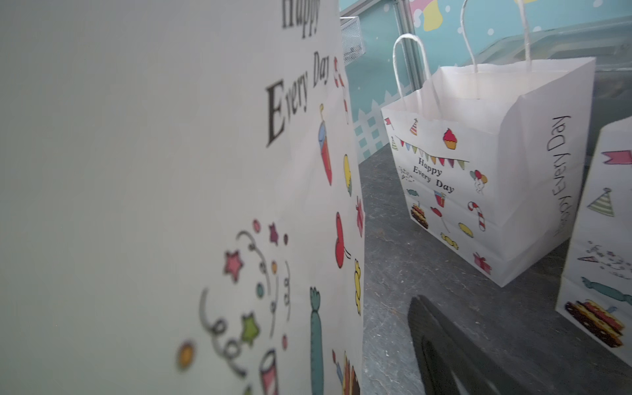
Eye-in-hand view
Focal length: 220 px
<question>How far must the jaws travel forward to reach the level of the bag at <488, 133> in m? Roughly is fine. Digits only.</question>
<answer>0.17</answer>
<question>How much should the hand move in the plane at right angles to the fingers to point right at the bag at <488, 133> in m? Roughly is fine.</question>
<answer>right by 0.18 and up by 0.03</answer>
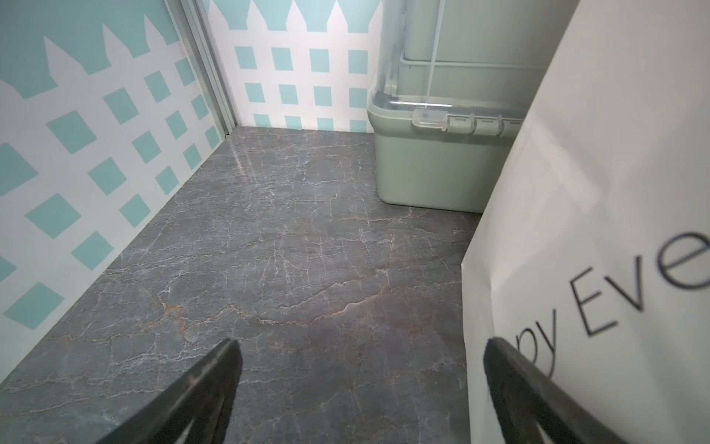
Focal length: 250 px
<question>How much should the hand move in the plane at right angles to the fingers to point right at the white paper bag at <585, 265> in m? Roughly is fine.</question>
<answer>right by 0.07 and up by 0.04</answer>
